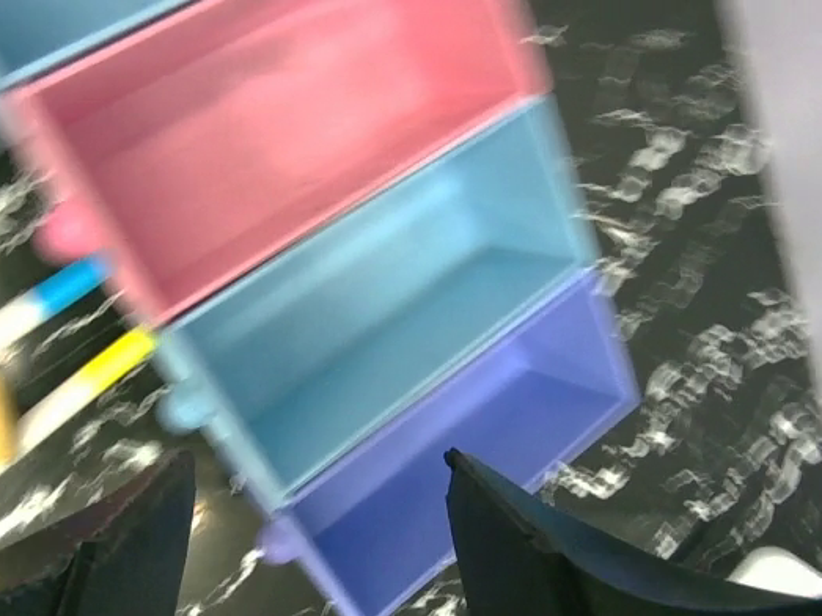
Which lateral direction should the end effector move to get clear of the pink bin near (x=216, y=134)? Right
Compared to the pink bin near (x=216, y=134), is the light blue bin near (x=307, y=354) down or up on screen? Down
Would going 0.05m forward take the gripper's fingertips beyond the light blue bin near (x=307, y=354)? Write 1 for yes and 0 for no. 0
